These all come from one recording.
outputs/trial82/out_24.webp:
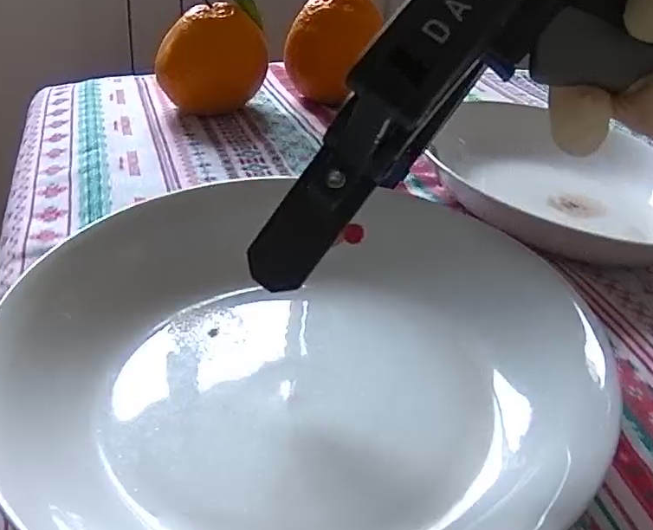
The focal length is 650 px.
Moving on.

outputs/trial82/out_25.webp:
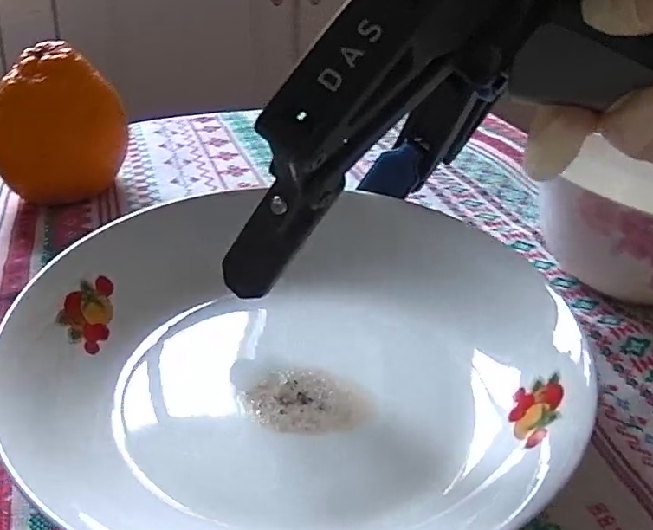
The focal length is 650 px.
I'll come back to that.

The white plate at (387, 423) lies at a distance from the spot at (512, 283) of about 6 centimeters.
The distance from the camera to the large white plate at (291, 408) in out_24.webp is 19 centimeters.
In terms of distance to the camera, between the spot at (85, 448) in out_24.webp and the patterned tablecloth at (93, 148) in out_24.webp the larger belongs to the patterned tablecloth at (93, 148) in out_24.webp.
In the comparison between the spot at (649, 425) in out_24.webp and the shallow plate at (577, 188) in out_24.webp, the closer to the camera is the spot at (649, 425) in out_24.webp.
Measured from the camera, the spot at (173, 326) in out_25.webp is 21 centimeters away.
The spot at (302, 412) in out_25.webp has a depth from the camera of 19 centimeters.
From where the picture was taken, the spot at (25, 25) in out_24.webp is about 91 centimeters away.
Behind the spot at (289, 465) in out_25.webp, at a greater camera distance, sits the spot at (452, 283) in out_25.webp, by 5 centimeters.
